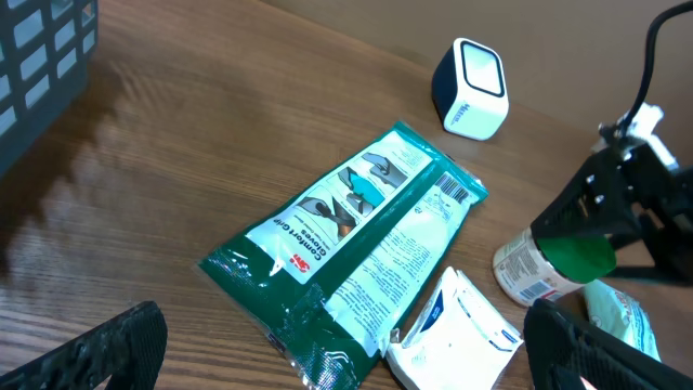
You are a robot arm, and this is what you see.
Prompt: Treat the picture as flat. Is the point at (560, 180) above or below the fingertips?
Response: In the picture, the point at (560, 180) is above the fingertips.

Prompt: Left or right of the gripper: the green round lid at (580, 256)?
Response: Going by the photo, right.

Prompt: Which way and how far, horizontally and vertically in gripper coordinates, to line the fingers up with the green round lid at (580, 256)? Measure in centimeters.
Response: It's 19.7 centimeters right and 10.2 centimeters down in the gripper's frame.

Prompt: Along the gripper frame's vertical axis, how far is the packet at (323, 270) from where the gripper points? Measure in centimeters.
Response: In the end effector's frame, the vertical correction needed to align with the packet at (323, 270) is 9.9 centimeters down.

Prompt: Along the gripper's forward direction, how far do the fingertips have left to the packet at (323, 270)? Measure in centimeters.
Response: About 14.8 centimeters, forward only.

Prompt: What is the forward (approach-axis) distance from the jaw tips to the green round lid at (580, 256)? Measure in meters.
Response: 0.170 meters more.

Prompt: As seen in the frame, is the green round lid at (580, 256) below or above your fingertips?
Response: In the frame, the green round lid at (580, 256) is above the fingertips.

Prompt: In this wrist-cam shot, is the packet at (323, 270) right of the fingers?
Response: no

